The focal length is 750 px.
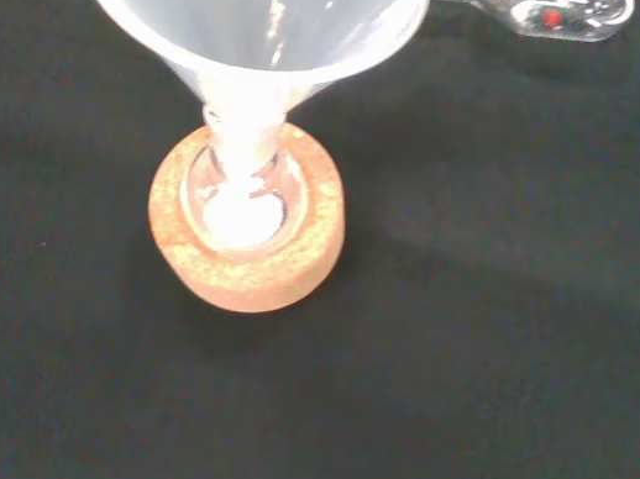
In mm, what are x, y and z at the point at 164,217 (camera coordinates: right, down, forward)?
(-63, -9, 309)

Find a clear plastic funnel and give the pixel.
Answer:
(258, 14)

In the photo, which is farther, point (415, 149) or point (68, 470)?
point (415, 149)

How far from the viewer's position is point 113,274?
329mm

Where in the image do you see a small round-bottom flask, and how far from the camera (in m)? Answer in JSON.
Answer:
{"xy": [240, 206], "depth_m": 0.291}

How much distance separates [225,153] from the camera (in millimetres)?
261

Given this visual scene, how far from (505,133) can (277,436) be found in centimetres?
17.0

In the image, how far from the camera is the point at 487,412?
302mm

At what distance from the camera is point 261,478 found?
0.969 feet

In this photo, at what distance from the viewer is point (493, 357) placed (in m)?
0.31

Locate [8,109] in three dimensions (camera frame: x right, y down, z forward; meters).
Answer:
(-0.147, -0.062, 0.361)

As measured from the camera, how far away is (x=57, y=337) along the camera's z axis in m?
0.32

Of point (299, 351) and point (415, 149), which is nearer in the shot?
point (299, 351)

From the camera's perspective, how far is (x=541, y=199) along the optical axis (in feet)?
1.10

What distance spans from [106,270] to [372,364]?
122mm

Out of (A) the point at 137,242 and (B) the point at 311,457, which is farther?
(A) the point at 137,242

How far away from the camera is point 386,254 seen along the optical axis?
32.8 cm

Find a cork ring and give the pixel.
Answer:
[248, 242]

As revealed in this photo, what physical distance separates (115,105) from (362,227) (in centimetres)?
13.2

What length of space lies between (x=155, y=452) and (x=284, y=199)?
4.49 inches
